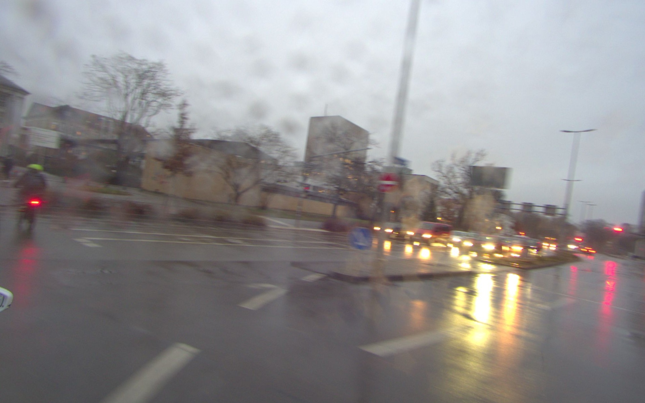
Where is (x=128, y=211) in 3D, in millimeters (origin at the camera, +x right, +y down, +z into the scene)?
(-10026, 62, 17023)

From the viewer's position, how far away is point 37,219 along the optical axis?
873 cm

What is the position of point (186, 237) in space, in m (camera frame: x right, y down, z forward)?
(-4.88, 0.93, 11.75)

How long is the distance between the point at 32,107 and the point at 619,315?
15756 millimetres

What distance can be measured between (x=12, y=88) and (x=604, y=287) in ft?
331

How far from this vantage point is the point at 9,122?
71.6 metres

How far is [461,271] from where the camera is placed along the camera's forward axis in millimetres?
11688

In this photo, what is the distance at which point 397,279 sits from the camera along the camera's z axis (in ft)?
28.7

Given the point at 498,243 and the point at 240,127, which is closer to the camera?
the point at 498,243

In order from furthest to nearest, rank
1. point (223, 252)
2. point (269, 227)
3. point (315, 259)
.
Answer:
point (269, 227), point (223, 252), point (315, 259)

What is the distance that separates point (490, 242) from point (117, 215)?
23.0m

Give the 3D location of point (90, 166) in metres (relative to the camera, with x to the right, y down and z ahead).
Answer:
(-30.06, -5.51, 42.74)

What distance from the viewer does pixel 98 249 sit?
25.0 feet

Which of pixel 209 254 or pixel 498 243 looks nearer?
pixel 209 254

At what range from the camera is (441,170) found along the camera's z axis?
240 feet

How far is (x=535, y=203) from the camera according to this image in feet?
185

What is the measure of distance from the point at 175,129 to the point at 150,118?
3323 cm

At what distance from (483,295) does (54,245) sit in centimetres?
1137

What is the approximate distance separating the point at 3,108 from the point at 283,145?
7879cm

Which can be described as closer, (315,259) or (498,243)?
(315,259)

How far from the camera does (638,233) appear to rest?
252 ft

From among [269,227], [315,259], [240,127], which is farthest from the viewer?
[240,127]

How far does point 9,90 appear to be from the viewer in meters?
70.9
